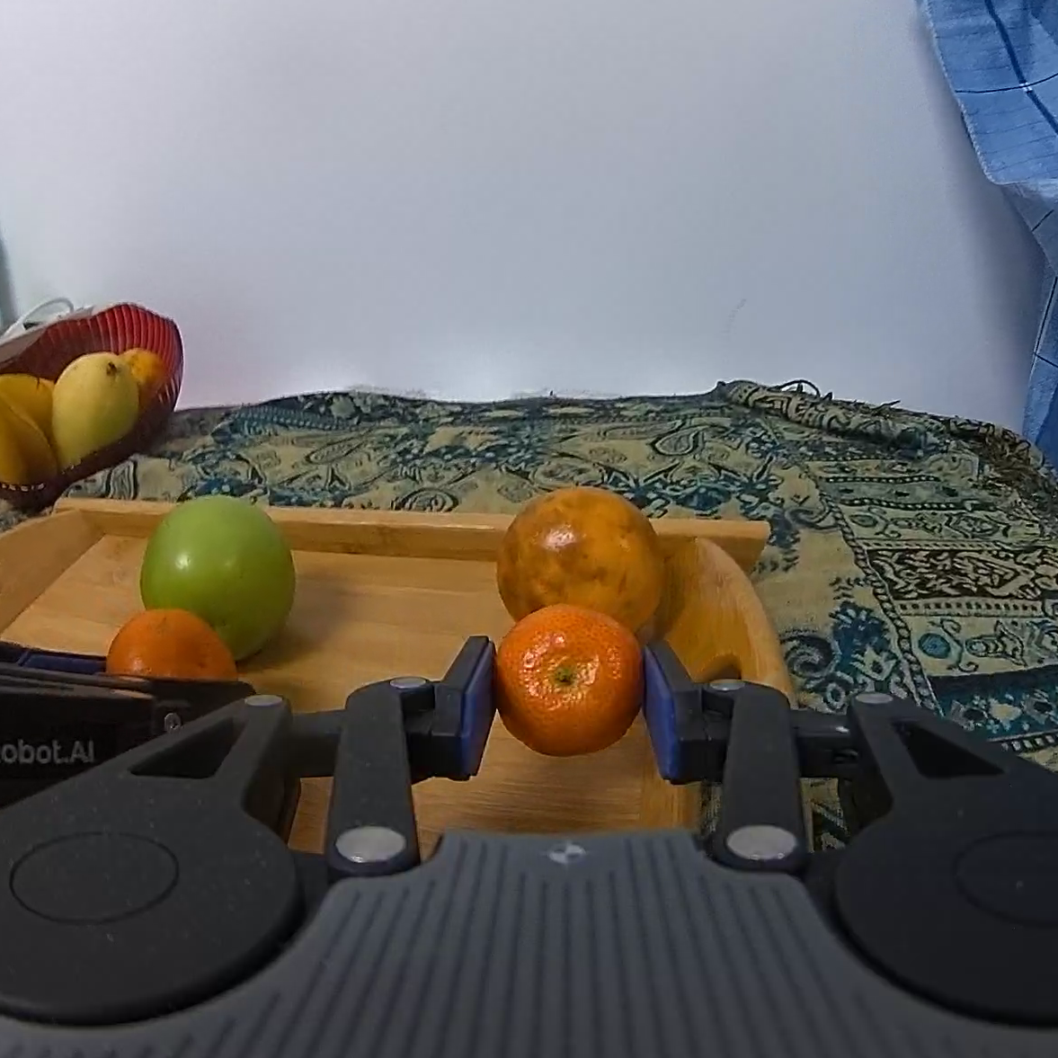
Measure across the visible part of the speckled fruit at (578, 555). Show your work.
True size ≈ 5.2 cm
Edges: (500, 548), (663, 564)
Size in pixels = √((663 − 500)² + (564 − 548)²) = 164 px
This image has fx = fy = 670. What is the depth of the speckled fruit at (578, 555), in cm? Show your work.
Depth = focal length × true size ÷ size in pixels = 670 × 5.2 ÷ 164 = 21.2 cm
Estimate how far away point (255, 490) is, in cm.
35.8
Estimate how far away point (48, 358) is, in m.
0.495
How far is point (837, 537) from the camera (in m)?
0.299
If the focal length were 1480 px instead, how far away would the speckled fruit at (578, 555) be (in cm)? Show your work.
Depth = focal length × true size ÷ size in pixels = 1480 × 5.2 ÷ 164 = 46.9 cm
